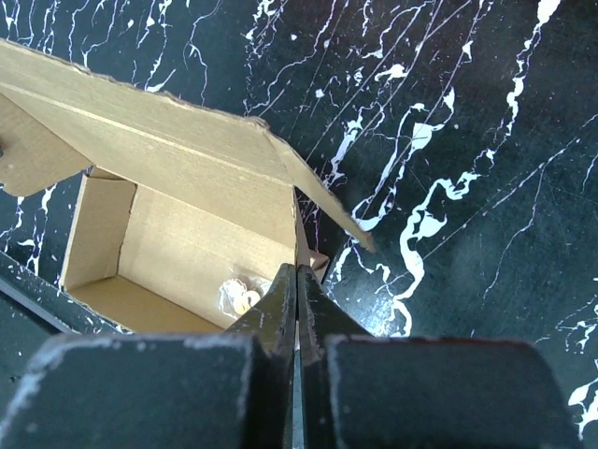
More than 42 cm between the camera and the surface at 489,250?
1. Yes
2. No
2. No
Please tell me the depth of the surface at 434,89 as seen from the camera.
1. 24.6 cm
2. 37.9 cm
1. 24.6 cm
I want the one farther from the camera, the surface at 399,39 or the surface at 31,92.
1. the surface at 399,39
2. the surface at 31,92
1. the surface at 399,39
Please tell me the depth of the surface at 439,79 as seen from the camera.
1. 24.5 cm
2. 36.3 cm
1. 24.5 cm
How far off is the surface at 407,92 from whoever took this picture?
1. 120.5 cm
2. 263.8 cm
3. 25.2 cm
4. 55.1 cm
3. 25.2 cm
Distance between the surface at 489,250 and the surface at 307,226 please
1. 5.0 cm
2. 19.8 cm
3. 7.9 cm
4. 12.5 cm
4. 12.5 cm
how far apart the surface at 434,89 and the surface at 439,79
0.7 cm
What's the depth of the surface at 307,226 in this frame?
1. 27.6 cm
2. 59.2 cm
1. 27.6 cm
